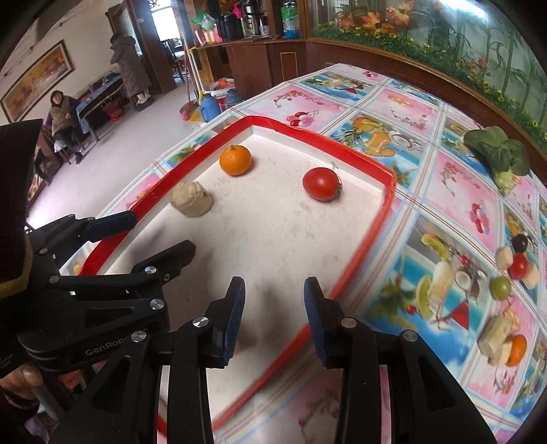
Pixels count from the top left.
I need to know if the spot at pixel <206, 138> is closer than 10 cm to the camera. Write 1 for yes and 0 for no.
Answer:
0
Depth of the spot at pixel <287, 305> from the viewer?
Answer:
15.1 cm
Say the depth of the spot at pixel <199, 188>.
Answer:
19.1 cm
Which has the lower depth value, the spot at pixel <196, 235> or the spot at pixel <104, 158>?
Answer:
The spot at pixel <196, 235>
Is the separation between the spot at pixel <102, 221> and the camera under 30 cm? Write 1 for yes and 0 for no.
Answer:
1
